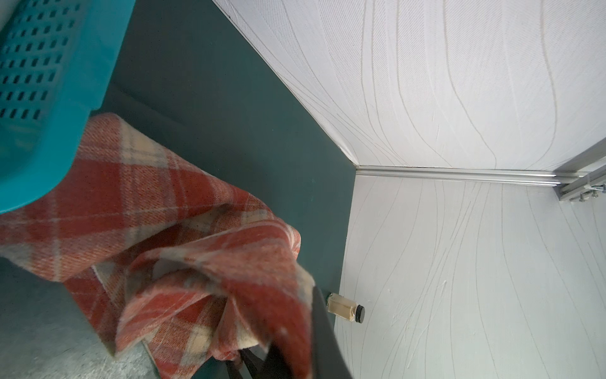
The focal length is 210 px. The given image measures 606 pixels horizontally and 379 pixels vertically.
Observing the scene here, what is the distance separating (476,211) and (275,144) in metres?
0.637

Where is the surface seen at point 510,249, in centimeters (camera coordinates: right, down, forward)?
(57.1, 16.6, 57.4)

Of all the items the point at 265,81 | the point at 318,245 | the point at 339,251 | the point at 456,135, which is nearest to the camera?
the point at 265,81

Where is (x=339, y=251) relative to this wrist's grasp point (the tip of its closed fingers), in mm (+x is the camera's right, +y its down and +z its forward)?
(132, 162, 619)

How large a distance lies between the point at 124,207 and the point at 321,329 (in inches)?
7.23

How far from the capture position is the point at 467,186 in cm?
66.2

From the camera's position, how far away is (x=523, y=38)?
254mm

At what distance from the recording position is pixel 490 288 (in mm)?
573

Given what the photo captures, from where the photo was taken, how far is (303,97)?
0.470m

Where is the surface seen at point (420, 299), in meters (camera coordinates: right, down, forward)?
(0.367, 0.330, 0.647)

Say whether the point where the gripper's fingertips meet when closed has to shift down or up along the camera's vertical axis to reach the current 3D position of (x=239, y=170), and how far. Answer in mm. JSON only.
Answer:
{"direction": "up", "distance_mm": 71}

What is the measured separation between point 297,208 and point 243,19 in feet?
1.116

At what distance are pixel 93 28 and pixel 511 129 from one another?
61.1cm

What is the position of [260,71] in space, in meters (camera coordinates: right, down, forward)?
(-0.069, -0.181, 0.367)

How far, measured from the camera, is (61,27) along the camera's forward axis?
12.2cm

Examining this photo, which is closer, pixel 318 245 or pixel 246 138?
pixel 246 138

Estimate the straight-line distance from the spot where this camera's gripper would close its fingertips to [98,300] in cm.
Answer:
18.4

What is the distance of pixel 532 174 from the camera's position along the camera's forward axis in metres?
0.565

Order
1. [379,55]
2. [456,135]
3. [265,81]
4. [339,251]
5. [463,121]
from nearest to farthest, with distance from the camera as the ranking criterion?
[379,55]
[265,81]
[463,121]
[456,135]
[339,251]

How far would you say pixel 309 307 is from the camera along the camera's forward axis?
0.080m

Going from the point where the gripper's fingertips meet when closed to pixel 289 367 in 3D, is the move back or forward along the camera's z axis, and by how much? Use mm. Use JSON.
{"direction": "back", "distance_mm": 35}

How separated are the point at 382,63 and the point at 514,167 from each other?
0.497 metres

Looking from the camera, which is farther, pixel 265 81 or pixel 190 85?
pixel 265 81

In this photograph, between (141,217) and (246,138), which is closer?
(141,217)

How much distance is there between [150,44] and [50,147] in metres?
0.177

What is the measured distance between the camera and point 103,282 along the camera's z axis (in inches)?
6.71

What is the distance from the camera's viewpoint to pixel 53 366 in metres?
0.184
